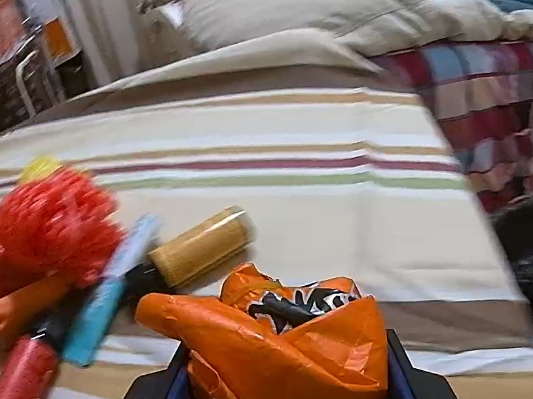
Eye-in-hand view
Operator: With x increasing rightward in the image, would sorting the list [the teal tube located at (108, 295), the crumpled orange wrapper] by ascending x leave it unchanged? Return JSON.
Robot: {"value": "yes"}
Operator: If you number the objects in this photo along a horizontal line so that the amber bottle located at (203, 253) gets a smaller number than the crumpled orange wrapper, do you start counting from the left or right? Return JSON.
Robot: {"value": "left"}
Operator: In image terms, which way, right or left, should the gripper shift to go from the teal tube located at (108, 295) over to the red tube located at (19, 384)? Return JSON.
Robot: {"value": "left"}
Operator: If this were one lens of a stereo pair, which would show the larger disparity between left and right images: the crumpled orange wrapper or the amber bottle located at (203, 253)? Return JSON.
Robot: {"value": "the crumpled orange wrapper"}
Operator: Scanning this image left to right, as in English, would you reach the red tube located at (19, 384) before or after the centre? Return JSON.
Robot: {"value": "before"}
